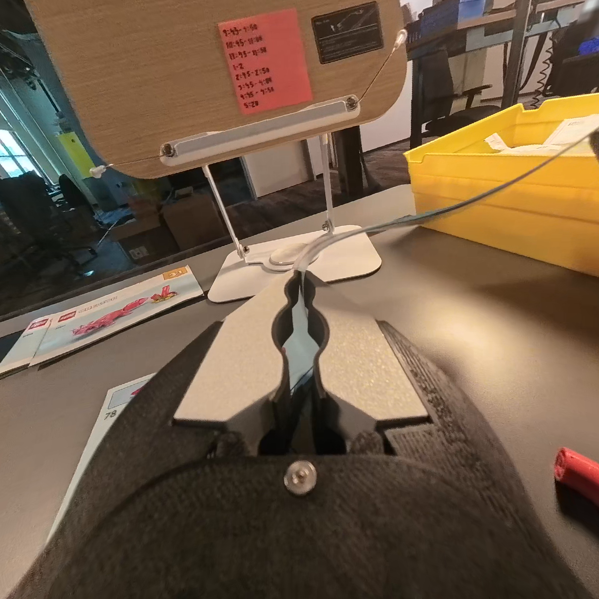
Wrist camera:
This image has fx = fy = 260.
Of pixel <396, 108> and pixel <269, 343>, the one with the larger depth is pixel <396, 108>.
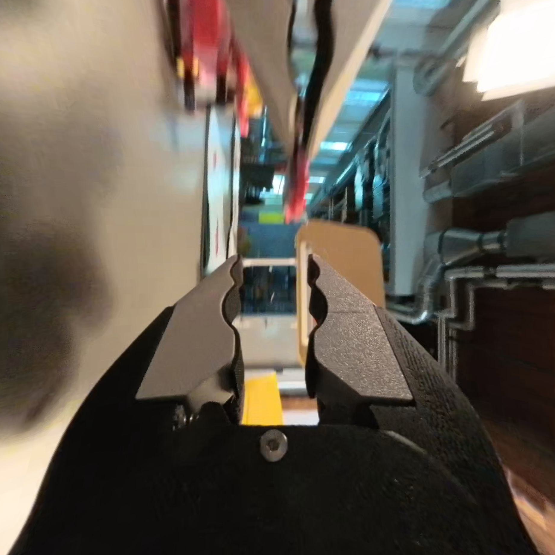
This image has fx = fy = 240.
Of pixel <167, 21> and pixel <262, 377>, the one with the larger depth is pixel <262, 377>.
